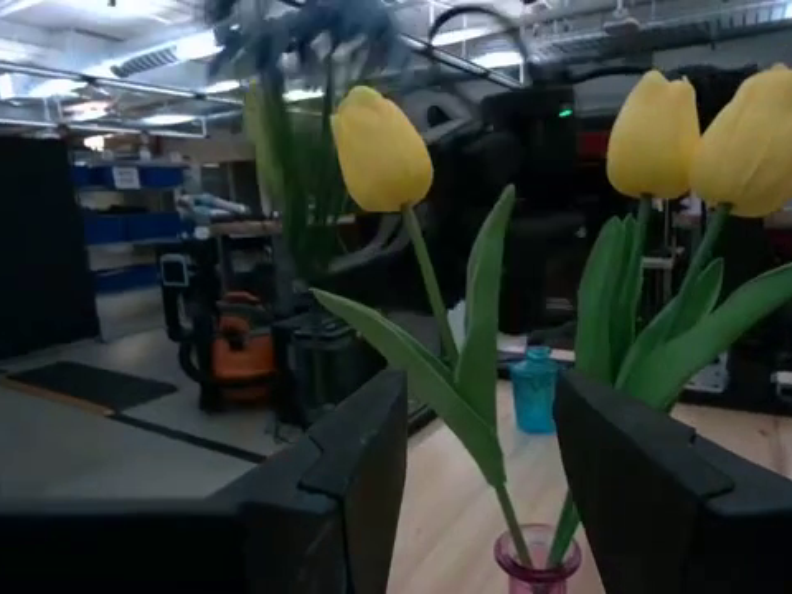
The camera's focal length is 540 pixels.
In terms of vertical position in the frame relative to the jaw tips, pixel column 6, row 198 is further up.
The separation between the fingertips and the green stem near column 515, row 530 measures 0.13 meters.
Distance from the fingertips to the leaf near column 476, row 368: 0.09 meters.
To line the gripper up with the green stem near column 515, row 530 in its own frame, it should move 0.02 meters to the right and 0.10 meters down.
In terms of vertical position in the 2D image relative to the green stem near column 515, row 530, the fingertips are further up.
